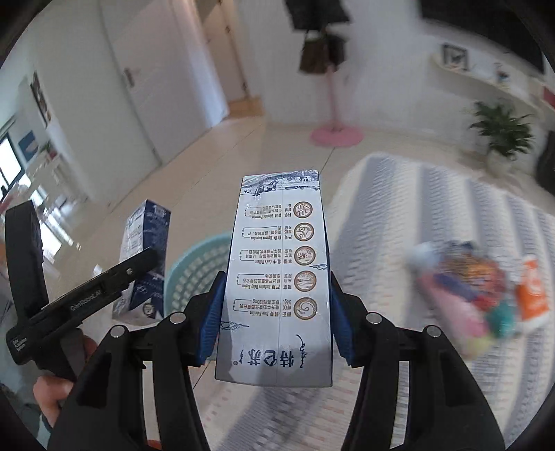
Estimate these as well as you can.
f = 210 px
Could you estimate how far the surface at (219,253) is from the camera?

Approximately 48.0 centimetres.

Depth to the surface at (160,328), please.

Approximately 6.6 centimetres.

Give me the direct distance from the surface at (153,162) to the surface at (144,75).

Approximately 85.5 centimetres.

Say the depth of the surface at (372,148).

Approximately 123.2 centimetres.

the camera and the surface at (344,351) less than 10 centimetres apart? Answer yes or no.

Yes.

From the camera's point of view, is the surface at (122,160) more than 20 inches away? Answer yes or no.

Yes.

